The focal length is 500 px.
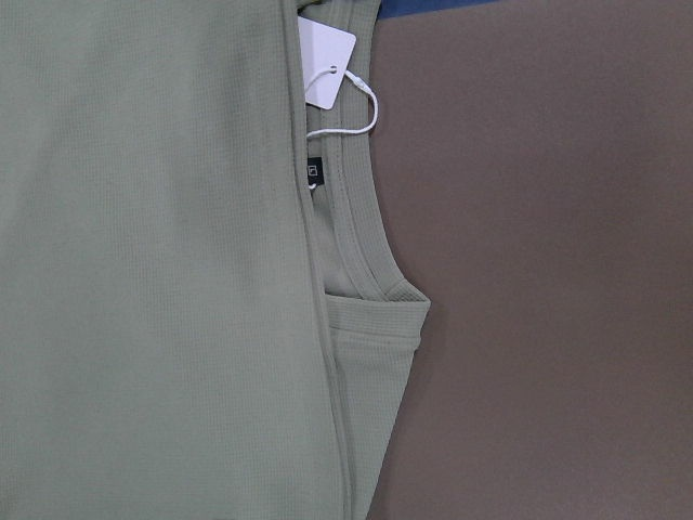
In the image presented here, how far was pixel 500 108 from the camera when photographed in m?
0.252

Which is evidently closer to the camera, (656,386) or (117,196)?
(656,386)

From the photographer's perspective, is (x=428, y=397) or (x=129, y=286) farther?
(x=129, y=286)

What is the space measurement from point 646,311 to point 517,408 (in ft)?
0.266

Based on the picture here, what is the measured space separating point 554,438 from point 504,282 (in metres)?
0.086

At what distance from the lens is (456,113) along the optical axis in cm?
25.6

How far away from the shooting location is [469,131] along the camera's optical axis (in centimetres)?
25.6

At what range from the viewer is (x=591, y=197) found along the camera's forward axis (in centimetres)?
24.8

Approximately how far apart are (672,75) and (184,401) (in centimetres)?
31.0

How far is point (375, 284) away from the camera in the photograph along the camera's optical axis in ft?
0.886

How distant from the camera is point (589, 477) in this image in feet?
0.855

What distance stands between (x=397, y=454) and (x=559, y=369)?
0.323ft

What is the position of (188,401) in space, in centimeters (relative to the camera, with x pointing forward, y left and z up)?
(29.6, 9.4, -8.5)

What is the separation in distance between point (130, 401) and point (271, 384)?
0.093 metres

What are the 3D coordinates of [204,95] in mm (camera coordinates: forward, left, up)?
(275, 79, 89)

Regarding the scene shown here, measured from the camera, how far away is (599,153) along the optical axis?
9.65 inches

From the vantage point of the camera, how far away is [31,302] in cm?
31.1

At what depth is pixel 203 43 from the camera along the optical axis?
0.272 metres

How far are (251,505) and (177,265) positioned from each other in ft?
0.482

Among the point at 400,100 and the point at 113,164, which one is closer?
the point at 400,100

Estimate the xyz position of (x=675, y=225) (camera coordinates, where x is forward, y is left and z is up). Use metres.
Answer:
(0.242, -0.158, 0.016)
